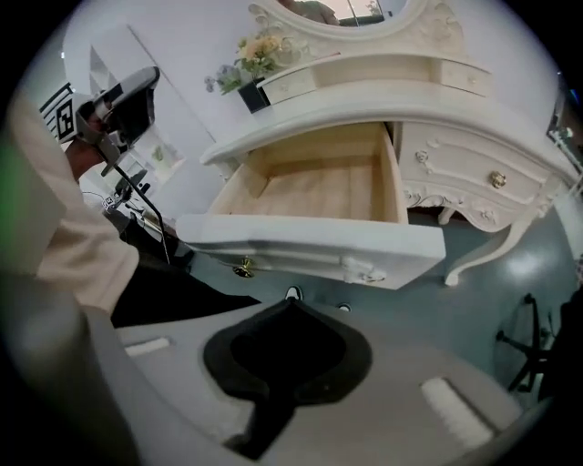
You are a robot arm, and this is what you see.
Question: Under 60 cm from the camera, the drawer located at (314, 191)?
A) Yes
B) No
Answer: A

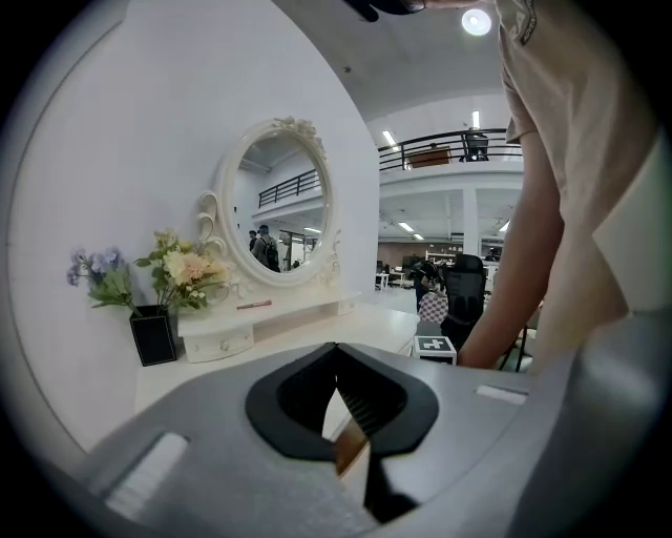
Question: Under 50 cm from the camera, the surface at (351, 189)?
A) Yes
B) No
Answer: B

